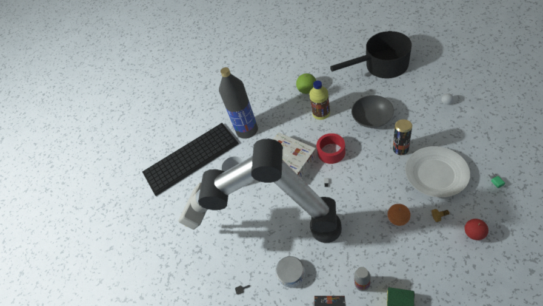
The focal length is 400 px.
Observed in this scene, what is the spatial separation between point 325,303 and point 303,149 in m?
0.581

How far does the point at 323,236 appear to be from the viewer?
3.985 feet

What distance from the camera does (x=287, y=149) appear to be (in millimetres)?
1409

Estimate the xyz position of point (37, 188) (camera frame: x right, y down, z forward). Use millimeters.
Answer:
(-920, 140, 1587)

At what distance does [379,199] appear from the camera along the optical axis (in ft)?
4.230

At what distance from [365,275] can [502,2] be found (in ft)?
4.510

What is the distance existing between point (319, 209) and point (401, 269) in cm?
29.6

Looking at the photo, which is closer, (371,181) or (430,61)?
(371,181)

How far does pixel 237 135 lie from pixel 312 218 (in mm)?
523

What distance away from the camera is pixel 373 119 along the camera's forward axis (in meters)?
1.473

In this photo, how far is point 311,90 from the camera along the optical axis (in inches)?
56.95

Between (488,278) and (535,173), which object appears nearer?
(488,278)

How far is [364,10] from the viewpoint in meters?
1.852

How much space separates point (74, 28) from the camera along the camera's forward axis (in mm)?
2223

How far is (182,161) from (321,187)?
0.536 meters

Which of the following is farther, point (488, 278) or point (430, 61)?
point (430, 61)

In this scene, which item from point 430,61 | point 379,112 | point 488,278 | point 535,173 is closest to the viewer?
point 488,278

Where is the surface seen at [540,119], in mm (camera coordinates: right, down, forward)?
(900, -111, 1349)

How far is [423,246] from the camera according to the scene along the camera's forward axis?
117.7 cm

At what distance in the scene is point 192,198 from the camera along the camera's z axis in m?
1.106

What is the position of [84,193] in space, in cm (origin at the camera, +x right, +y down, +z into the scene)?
(-70.9, 15.5, 152.7)

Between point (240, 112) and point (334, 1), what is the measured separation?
0.876 meters

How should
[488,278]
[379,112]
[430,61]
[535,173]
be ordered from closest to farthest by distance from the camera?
[488,278] → [535,173] → [379,112] → [430,61]
